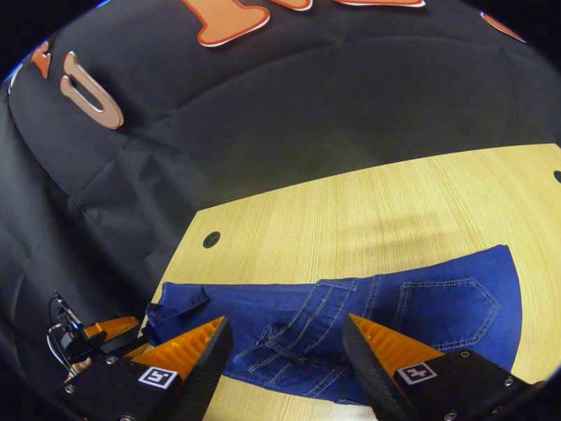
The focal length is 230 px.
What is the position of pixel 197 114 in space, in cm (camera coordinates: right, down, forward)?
(-16.6, -22.3, 39.4)

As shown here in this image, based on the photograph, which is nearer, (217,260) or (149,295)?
(217,260)

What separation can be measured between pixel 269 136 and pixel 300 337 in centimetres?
39.5

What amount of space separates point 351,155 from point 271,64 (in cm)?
26.0

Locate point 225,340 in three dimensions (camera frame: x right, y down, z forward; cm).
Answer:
(-3.5, 9.2, 11.6)

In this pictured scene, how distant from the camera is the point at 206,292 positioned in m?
0.378

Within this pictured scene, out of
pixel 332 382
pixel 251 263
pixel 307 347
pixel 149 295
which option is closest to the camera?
pixel 332 382

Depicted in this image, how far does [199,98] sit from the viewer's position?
1.187 ft

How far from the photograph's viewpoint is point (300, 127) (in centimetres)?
40.0

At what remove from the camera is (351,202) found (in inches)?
16.34

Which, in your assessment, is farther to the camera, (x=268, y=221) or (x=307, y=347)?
(x=268, y=221)

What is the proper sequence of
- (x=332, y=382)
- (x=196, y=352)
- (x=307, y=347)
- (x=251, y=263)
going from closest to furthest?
(x=196, y=352) → (x=332, y=382) → (x=307, y=347) → (x=251, y=263)

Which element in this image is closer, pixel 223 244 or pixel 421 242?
pixel 421 242

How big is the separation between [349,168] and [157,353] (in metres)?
0.486

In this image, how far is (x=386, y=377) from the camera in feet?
0.198

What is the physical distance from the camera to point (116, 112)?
369mm

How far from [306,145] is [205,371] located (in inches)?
17.30

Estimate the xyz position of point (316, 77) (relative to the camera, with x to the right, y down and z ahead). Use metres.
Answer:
(0.059, -0.251, 0.307)

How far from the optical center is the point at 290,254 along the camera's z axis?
390 millimetres

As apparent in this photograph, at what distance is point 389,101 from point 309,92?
140 millimetres

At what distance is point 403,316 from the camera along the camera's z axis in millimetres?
198

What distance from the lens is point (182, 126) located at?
418mm

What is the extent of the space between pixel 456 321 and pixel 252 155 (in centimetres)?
48.7
